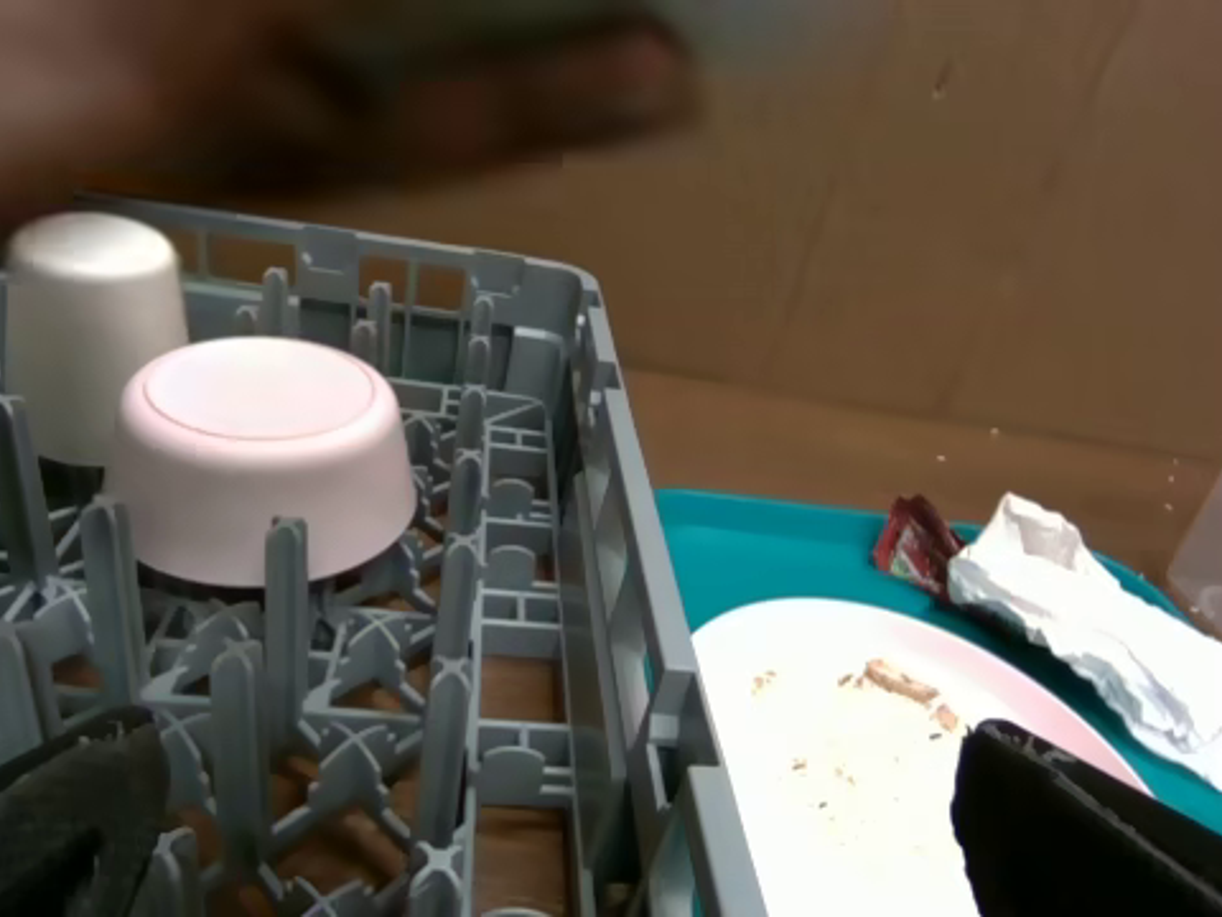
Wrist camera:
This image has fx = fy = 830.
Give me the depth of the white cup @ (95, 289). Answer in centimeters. approx. 31.3 centimeters
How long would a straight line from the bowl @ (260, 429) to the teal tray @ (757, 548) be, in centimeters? approx. 26.6 centimeters
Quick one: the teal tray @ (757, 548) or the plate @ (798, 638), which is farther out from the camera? the teal tray
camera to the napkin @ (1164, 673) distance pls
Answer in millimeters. approx. 361 millimeters
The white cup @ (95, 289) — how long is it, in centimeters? approx. 10.3 centimeters
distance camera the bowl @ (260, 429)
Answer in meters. approx. 0.284 meters
